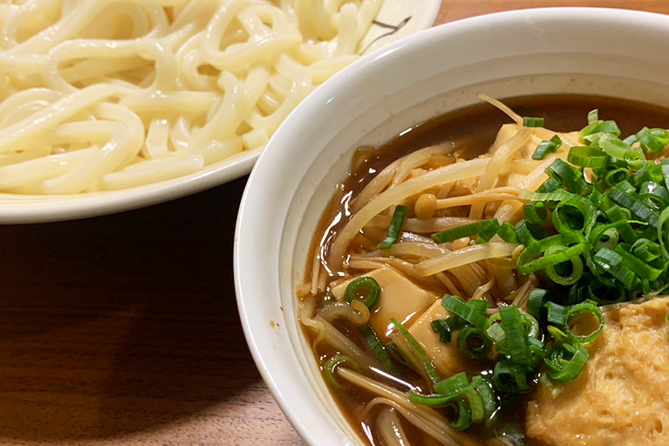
the tofu cube at pixel column 392, row 298 depth estimate = 23.0 centimetres
